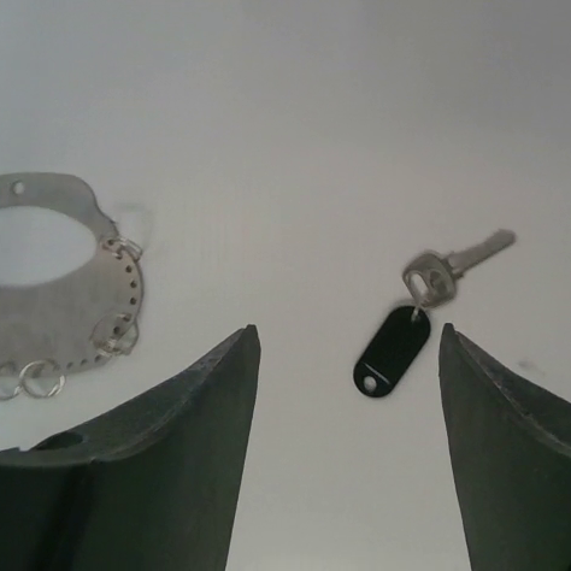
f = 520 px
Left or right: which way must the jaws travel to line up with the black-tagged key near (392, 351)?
right
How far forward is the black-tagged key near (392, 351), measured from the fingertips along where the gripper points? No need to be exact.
2 in
